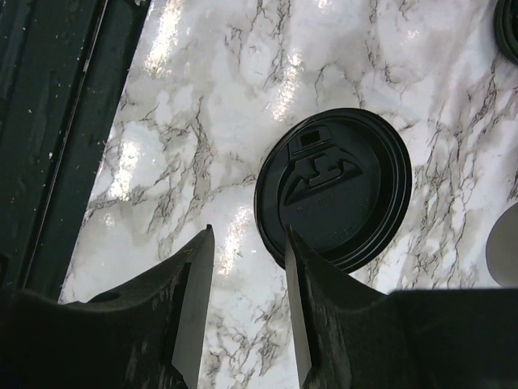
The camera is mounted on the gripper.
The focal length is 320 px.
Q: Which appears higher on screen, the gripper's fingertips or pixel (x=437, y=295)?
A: The gripper's fingertips.
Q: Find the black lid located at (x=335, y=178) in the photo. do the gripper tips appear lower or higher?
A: Lower.
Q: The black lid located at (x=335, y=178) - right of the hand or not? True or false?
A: True.
